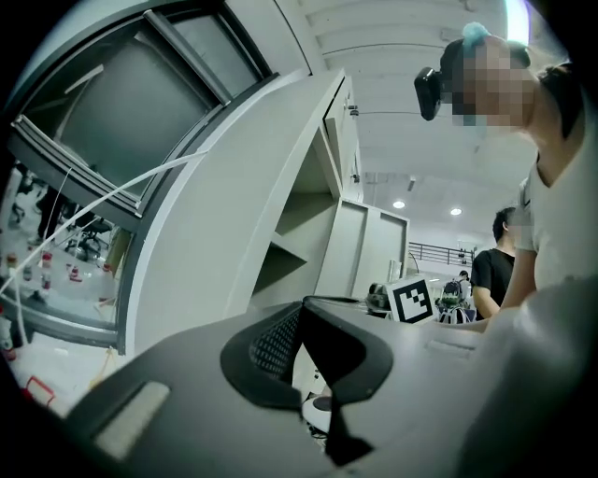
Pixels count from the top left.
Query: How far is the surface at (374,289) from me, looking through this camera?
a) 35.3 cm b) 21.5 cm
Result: b
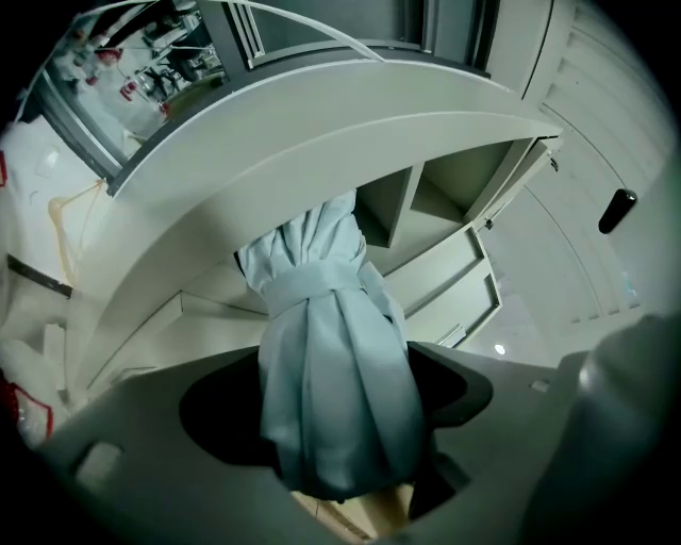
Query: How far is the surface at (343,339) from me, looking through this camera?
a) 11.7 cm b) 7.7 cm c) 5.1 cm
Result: b
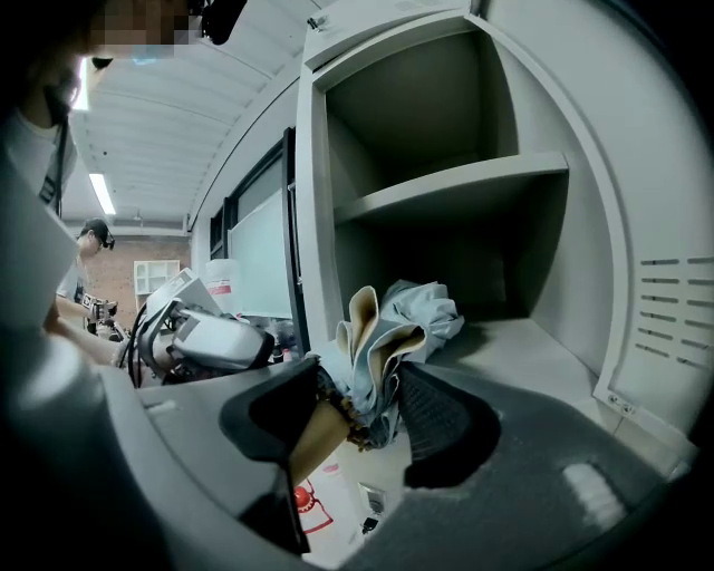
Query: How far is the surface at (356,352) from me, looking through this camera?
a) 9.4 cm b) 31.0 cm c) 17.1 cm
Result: a
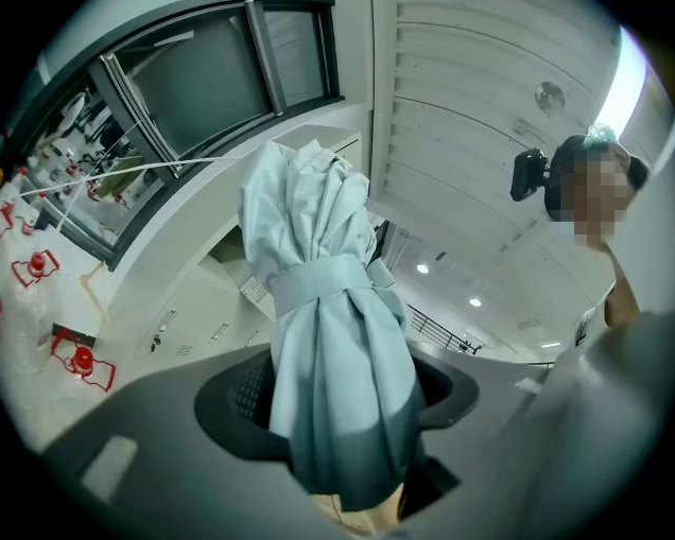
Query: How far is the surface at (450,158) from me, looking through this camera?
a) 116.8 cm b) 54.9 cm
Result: a
